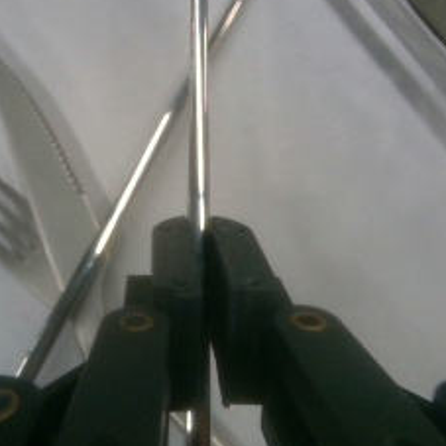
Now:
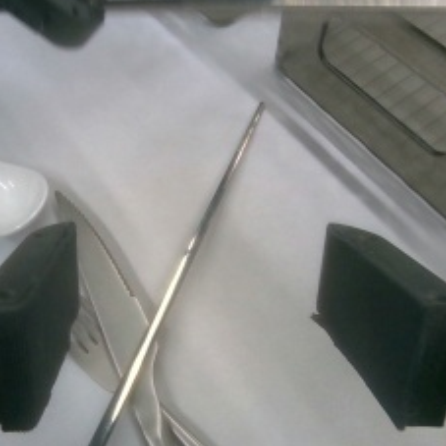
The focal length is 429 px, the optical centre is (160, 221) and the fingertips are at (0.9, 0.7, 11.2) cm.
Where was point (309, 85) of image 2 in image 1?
out of view
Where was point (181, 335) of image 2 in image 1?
[140, 242]
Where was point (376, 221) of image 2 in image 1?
[407, 109]
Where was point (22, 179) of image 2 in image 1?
out of view
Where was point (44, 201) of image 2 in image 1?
out of view
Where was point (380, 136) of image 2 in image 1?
out of view
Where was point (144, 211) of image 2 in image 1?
[103, 80]
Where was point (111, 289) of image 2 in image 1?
[53, 184]
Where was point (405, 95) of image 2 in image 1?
out of view
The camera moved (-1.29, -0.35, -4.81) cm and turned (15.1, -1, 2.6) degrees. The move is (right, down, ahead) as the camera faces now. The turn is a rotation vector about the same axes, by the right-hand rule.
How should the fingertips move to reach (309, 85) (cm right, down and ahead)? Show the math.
Same point in image 1: out of view, so can't triangulate
Depth ≈ 24.4 cm
Right of the camera = (x − centre x) × depth / focal length = (309 − 160) × 24.4 / 429 = 8.5 cm
Down from the camera = (y − centre y) × depth / focal length = (85 − 221) × 24.4 / 429 = -7.7 cm
From the fingertips = (right, down, depth) − fingertips = (8.5, -7.7, 24.4) − (0.9, 0.7, 11.2) = (7.6, -8.4, 13.2) cm
Between the fingers? no
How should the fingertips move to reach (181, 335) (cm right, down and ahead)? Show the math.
Same point in image 1: (140, 242)
Lens distortion: small
Without the rotation = (140, 242) rotated by (-15.1, 1, -2.6) degrees = (150, 360)
Shift in x = 150 − 181 = -31 px
Pixels from centre = 150 − 160 = -10 px
Depth = (focal length × move right − pixels from centre × move ahead) / shift = (429 × (-1.29) − (-10) × (-4.81)) / (-31) = (-553.41 − 48.1) / (-31) = -601.51 / (-31) = 19.4 cm
Right of the camera = (x − centre x) × depth / focal length = (181 − 160) × 19.4 / 429 = 0.9 cm
Down from the camera = (y − centre y) × depth / focal length = (335 − 221) × 19.4 / 429 = 5.2 cm
From the fingertips = (right, down, depth) − fingertips = (0.9, 5.2, 19.4) − (0.9, 0.7, 11.2) = (0.0, 4.5, 8.2) cm
Between the fingers? no
